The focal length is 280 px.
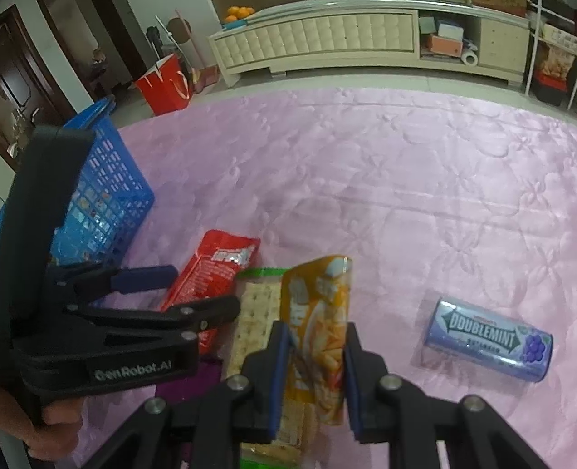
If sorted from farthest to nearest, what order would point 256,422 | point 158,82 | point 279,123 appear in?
point 158,82, point 279,123, point 256,422

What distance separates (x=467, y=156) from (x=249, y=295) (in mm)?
212

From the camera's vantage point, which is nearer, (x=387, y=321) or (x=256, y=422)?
(x=256, y=422)

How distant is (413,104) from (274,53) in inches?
52.74

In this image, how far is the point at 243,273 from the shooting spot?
0.183m

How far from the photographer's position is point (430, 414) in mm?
55

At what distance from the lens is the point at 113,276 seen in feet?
0.521

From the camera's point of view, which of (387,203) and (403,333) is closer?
(403,333)

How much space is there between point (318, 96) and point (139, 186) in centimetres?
23.2

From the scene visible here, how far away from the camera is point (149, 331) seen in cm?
10.1

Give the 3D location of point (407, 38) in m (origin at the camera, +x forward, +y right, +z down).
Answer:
(0.992, 0.532, -0.953)

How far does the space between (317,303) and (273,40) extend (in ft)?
5.021

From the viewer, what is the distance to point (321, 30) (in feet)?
3.601

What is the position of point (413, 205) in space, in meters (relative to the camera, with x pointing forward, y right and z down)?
(0.186, 0.090, -0.022)

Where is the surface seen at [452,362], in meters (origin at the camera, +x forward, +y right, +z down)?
(0.120, 0.089, 0.069)

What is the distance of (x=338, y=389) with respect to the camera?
0.293 feet

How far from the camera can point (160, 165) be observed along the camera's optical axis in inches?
12.80

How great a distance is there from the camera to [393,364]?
0.131 meters

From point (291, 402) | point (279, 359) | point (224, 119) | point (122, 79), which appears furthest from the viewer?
point (122, 79)

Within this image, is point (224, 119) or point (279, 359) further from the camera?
point (224, 119)

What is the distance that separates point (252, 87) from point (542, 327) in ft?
5.278

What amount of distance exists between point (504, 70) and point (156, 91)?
6.063 ft

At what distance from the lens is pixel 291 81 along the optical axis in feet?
4.335
